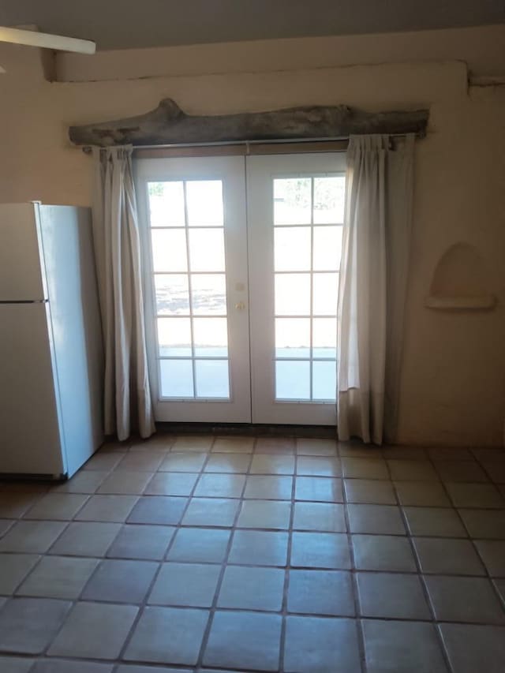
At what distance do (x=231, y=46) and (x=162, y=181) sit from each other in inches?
36.2

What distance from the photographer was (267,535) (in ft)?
7.83

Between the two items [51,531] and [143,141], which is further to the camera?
[143,141]

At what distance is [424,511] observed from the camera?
2.55 m

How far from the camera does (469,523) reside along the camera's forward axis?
2.44 meters

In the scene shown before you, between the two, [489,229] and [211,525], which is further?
[489,229]

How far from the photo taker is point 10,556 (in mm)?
2266

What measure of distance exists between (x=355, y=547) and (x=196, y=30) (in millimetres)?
3027

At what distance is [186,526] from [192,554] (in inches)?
8.7

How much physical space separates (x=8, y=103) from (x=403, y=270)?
2724 mm

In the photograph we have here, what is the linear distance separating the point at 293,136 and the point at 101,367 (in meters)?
1.98

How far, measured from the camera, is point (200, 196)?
321 centimetres

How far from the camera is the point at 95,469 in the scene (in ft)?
10.0

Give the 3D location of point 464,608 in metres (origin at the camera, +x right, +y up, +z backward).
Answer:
(0.83, -1.07, -1.91)

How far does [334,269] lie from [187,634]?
2.23 meters

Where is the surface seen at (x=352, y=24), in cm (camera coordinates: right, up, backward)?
(59, 183, -285)

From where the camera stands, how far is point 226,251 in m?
3.26

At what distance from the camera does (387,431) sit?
328 centimetres

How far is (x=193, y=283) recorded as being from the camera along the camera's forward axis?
3340 millimetres

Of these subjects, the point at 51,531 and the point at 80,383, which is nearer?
the point at 51,531

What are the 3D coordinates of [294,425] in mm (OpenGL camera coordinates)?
(305, -645, -3512)
